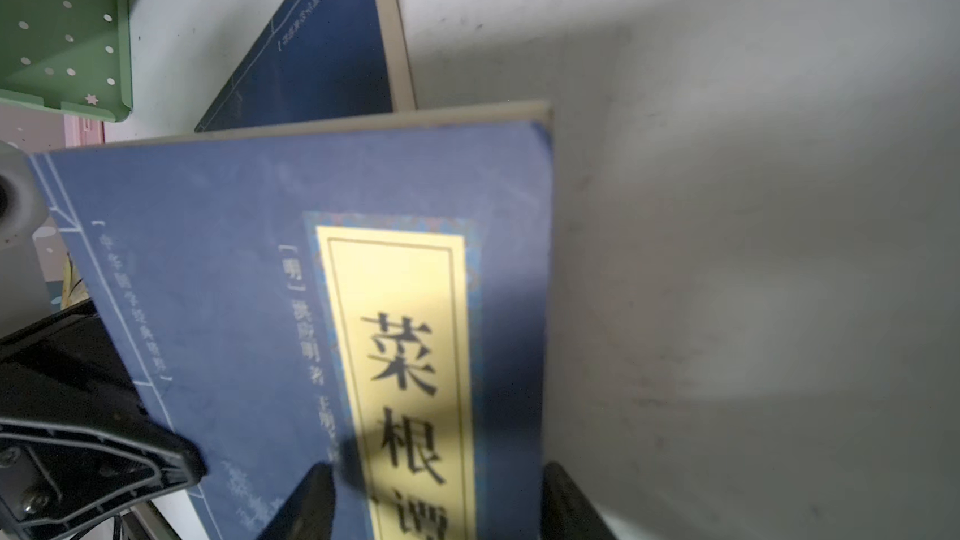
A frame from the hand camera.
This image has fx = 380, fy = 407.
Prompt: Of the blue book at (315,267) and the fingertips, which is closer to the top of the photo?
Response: the blue book at (315,267)

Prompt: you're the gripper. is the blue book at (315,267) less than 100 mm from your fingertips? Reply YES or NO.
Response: YES

